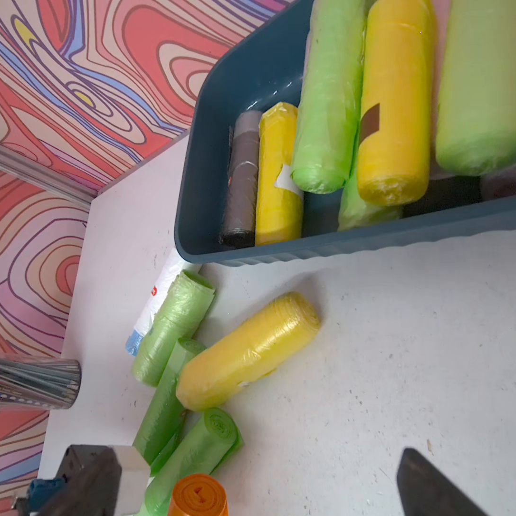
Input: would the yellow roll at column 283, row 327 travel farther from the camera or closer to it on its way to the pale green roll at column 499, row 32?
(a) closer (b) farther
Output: (a)
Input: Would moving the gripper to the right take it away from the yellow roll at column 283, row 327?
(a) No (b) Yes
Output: (a)
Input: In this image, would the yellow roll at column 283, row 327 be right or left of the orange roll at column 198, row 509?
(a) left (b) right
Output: (b)
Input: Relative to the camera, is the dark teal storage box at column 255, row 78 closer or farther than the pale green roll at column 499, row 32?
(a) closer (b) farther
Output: (b)
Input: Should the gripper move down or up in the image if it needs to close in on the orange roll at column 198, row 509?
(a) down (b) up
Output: (a)
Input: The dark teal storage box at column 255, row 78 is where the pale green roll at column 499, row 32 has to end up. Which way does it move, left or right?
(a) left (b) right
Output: (a)
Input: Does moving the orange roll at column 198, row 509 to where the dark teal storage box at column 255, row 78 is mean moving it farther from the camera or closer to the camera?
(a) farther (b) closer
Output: (a)
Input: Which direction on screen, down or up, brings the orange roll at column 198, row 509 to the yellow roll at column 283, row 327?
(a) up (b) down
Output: (a)
